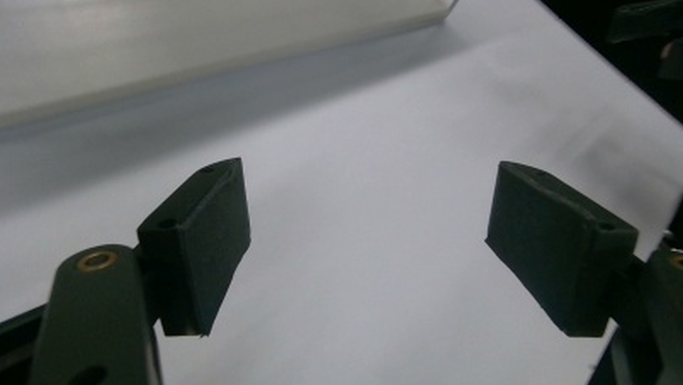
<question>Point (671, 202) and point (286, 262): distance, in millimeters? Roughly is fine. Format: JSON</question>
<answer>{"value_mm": 393}</answer>
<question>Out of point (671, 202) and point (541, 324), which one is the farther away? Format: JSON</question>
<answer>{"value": "point (671, 202)"}</answer>
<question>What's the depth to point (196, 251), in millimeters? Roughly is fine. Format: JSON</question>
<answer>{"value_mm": 74}</answer>
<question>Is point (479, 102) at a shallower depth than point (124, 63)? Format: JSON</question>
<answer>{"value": false}</answer>
